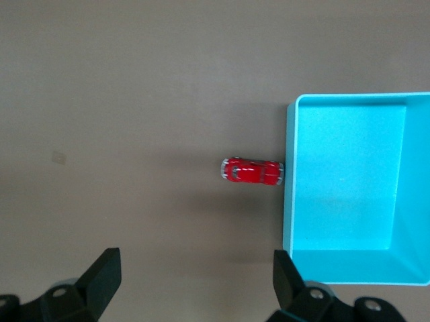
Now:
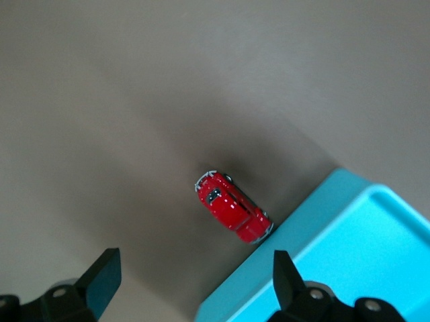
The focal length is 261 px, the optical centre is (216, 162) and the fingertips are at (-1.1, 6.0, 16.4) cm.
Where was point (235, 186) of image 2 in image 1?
[243, 159]
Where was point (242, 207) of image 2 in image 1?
[255, 165]
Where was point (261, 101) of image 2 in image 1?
[219, 105]
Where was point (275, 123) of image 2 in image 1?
[236, 110]
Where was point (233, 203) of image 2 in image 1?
[249, 167]
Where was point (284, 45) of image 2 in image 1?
[208, 70]
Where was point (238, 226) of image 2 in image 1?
[261, 178]
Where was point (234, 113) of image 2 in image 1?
[211, 122]
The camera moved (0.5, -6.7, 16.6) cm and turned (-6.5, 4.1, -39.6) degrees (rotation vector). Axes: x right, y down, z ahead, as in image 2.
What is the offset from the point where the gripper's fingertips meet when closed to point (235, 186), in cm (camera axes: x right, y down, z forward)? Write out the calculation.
Same point in image 1: (243, 159)
Lens distortion: small
Without the rotation = (243, 159) rotated by (6.5, -4.1, 39.6) degrees = (231, 143)
Disparity in y = 143 − 186 = -43 px
Pixels from centre = 143 − 162 = -19 px
Depth = (focal length × move down − pixels from centre × move ahead) / disparity = (261 × (-6.7) − (-19) × 16.6) / (-43) = (-1748.7 − (-315.4)) / (-43) = -1433.3 / (-43) = 33.3 cm
Right of the camera = (x − centre x) × depth / focal length = (235 − 216) × 33.3 / 261 = 2.4 cm
Down from the camera = (y − centre y) × depth / focal length = (186 − 162) × 33.3 / 261 = 3.1 cm
From the fingertips = (right, down, depth) − fingertips = (2.4, 3.1, 33.3) − (-1.1, 6.0, 16.4) = (3.5, -2.9, 16.9) cm
Would closing now pinch that exact spot? no
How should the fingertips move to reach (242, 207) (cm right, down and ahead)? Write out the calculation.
Same point in image 1: (255, 165)
Lens distortion: small
Without the rotation = (255, 165) rotated by (6.5, -4.1, 39.6) degrees = (237, 156)
Disparity in y = 156 − 207 = -51 px
Pixels from centre = 156 − 162 = -6 px
Depth = (focal length × move down − pixels from centre × move ahead) / disparity = (261 × (-6.7) − (-6) × 16.6) / (-51) = (-1748.7 − (-99.6)) / (-51) = -1649.1 / (-51) = 32.3 cm
Right of the camera = (x − centre x) × depth / focal length = (242 − 216) × 32.3 / 261 = 3.2 cm
Down from the camera = (y − centre y) × depth / focal length = (207 − 162) × 32.3 / 261 = 5.6 cm
From the fingertips = (right, down, depth) − fingertips = (3.2, 5.6, 32.3) − (-1.1, 6.0, 16.4) = (4.3, -0.4, 15.9) cm
Would closing now pinch that exact spot? no
